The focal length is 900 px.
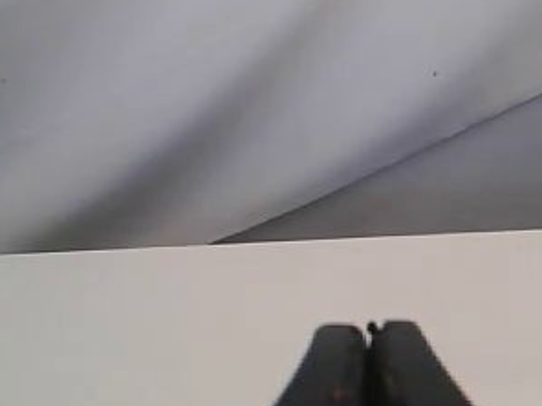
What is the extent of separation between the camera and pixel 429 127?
895 millimetres

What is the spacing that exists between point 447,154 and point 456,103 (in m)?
0.056

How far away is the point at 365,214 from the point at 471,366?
1.366ft

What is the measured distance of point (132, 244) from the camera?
93.0cm

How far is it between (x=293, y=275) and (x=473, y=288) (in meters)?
0.128

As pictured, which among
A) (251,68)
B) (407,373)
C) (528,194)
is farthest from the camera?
(528,194)

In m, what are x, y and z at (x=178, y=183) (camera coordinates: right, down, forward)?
(-0.091, -0.019, 0.904)

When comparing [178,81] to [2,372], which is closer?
[2,372]

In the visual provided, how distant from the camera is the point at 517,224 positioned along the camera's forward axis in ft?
3.122

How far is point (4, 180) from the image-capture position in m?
0.898

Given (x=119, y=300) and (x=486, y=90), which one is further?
(x=486, y=90)

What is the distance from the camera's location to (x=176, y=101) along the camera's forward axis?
872 millimetres

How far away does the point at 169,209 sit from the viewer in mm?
915

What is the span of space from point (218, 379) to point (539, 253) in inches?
10.70

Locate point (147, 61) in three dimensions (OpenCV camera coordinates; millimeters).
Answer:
(-115, -133, 856)

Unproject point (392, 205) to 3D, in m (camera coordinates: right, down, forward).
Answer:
(0.127, 0.003, 0.930)

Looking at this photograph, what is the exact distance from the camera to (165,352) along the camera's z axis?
560 mm

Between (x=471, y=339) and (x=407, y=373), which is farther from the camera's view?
(x=471, y=339)

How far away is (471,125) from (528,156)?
0.241 ft

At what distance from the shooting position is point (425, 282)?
625 millimetres

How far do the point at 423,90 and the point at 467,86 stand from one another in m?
0.045

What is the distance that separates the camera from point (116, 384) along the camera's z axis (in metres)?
0.529

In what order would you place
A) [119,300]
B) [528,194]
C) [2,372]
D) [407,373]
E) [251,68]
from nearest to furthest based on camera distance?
1. [407,373]
2. [2,372]
3. [119,300]
4. [251,68]
5. [528,194]
